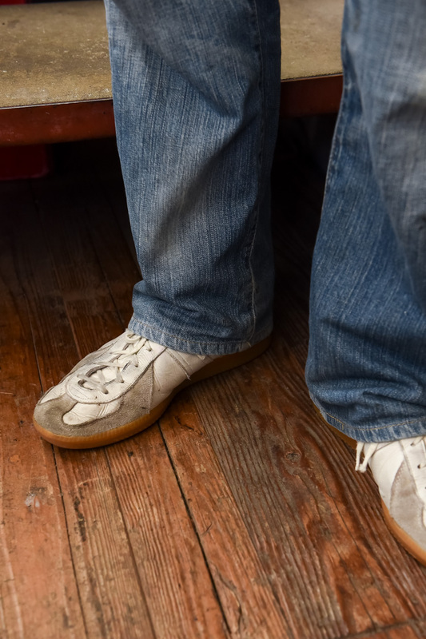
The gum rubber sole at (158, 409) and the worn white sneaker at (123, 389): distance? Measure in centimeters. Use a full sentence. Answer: The estimated distance from the worn white sneaker at (123, 389) to the gum rubber sole at (158, 409) is 5.1 centimeters.
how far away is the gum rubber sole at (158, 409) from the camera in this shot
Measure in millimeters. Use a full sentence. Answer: Looking through the camera, the gum rubber sole at (158, 409) is about 987 millimeters away.
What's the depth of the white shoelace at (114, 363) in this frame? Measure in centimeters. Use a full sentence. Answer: The z-distance from the camera to the white shoelace at (114, 363) is 97.7 centimeters.
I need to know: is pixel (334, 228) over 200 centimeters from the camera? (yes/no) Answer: no
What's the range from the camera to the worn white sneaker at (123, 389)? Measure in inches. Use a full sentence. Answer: The depth of the worn white sneaker at (123, 389) is 37.8 inches.
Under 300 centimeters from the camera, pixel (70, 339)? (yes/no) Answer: yes
